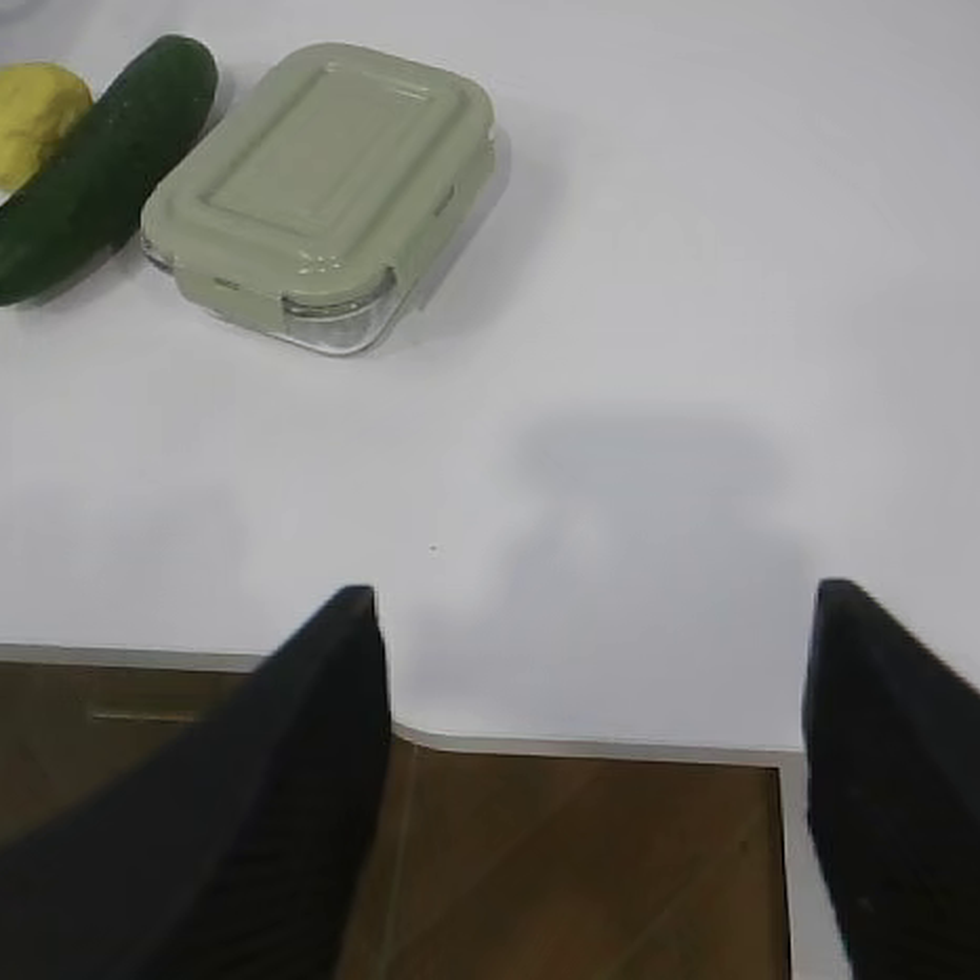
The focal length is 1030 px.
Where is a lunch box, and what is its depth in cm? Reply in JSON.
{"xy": [320, 192], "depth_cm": 39.9}
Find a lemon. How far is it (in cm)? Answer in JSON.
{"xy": [22, 125], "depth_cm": 45.1}
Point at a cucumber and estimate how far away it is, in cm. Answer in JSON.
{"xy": [91, 171], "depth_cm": 43.6}
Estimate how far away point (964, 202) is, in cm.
49.6
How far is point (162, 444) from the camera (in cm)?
40.1
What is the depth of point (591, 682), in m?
0.35
